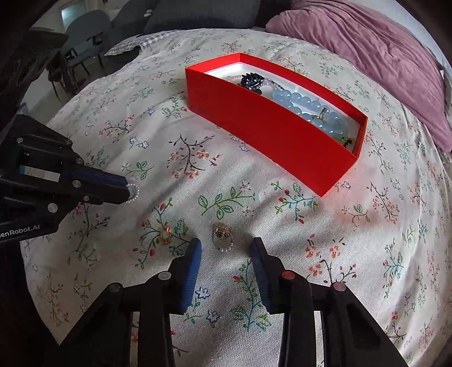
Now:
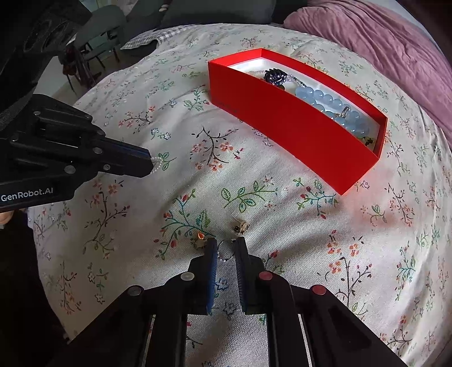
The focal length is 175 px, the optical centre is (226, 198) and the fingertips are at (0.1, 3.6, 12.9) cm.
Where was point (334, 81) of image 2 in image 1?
[313, 83]
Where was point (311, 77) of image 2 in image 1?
[289, 80]
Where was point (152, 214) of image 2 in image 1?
[131, 224]
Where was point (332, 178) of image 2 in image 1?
[312, 180]
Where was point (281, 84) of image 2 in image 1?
[258, 88]
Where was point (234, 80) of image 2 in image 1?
[210, 85]
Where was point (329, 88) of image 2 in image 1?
[308, 90]
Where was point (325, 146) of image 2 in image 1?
[302, 149]
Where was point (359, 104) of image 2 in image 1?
[338, 105]
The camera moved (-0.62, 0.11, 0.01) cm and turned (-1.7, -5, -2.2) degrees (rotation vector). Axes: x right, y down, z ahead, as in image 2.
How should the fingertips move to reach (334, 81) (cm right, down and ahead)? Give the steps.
Match in image 1: (313, 83)
Lens distortion: too large to triangulate
Estimated depth ≈ 13.2 cm
Right of the camera ≈ 11.9 cm
Down from the camera ≈ -12.9 cm
Offset = (right, down, depth) − fingertips = (11.9, -12.9, 13.2) − (0.1, 3.6, 12.9) = (11.8, -16.5, 0.3) cm
Would the fingertips close on that exact spot? no
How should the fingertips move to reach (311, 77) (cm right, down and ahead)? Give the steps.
Match in image 1: (289, 80)
Lens distortion: too large to triangulate
Estimated depth ≈ 14.9 cm
Right of the camera ≈ 9.9 cm
Down from the camera ≈ -14.2 cm
Offset = (right, down, depth) − fingertips = (9.9, -14.2, 14.9) − (0.1, 3.6, 12.9) = (9.8, -17.8, 2.0) cm
Would the fingertips close on that exact spot? no
